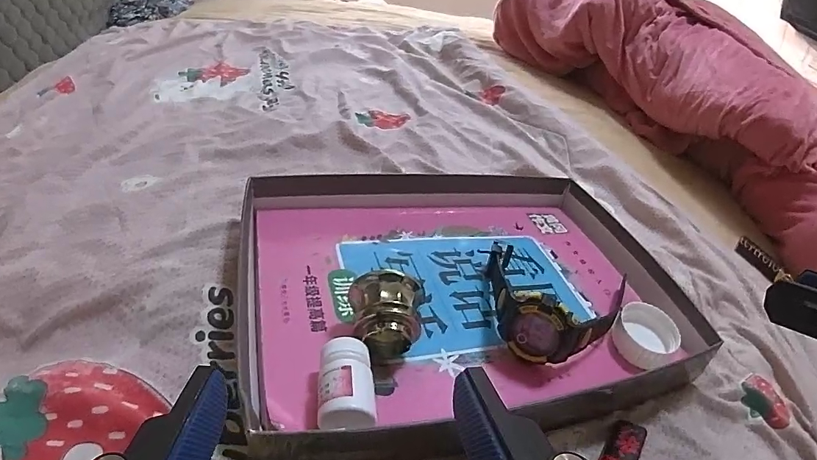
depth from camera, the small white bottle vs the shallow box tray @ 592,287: closer
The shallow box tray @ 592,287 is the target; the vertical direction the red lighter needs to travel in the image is up.
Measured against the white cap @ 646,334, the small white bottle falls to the left in the image.
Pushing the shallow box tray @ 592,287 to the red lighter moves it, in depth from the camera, closer
